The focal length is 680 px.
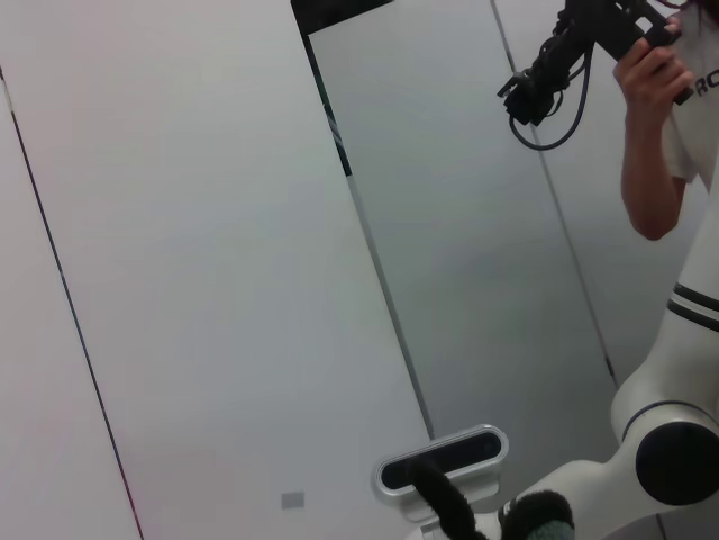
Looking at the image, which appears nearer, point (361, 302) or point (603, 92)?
point (361, 302)

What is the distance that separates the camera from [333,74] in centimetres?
138.8

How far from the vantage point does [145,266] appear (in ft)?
2.818

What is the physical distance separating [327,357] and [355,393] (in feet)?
0.195

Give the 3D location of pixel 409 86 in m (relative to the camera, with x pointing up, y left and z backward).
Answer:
(0.375, -0.115, -1.373)

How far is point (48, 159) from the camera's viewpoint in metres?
0.846

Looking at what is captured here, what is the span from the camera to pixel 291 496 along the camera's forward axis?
875 millimetres

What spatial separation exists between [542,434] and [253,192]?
2.618 feet

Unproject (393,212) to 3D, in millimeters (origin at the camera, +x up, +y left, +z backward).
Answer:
(122, -84, -1366)

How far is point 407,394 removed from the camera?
2.936 ft

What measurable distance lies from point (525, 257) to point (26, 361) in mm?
907

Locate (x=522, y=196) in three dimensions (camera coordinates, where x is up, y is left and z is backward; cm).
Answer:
(15.1, -33.6, -134.7)

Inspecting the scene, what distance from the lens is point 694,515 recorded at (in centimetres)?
137.8

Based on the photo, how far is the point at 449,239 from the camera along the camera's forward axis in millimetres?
1356

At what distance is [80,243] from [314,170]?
30.3 cm

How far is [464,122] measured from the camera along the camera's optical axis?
1.359 meters

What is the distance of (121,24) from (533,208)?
32.46 inches

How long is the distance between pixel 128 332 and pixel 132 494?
0.650 ft

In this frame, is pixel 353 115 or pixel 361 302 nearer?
pixel 361 302

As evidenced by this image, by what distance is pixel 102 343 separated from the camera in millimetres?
849

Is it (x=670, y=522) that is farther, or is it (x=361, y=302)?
(x=670, y=522)
